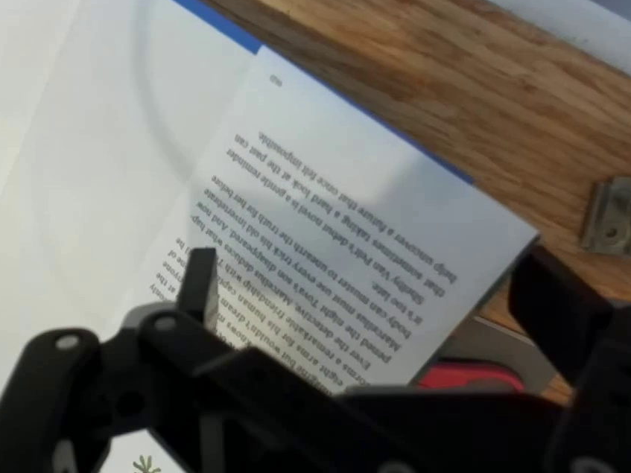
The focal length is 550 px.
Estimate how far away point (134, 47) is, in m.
0.190
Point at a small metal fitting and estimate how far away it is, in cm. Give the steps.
Location: (615, 223)
Opposite edges: (610, 255), (629, 176)
Span in the image = sqrt((629 - 610)^2 + (255 - 176)^2) = 81 px
Real span ≈ 3.5 cm
Distance from the camera = focal length * real span / span in the image = 550 * 3.5 / 81 = 23.8 cm
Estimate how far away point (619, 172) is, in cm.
23.1
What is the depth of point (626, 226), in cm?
23.5
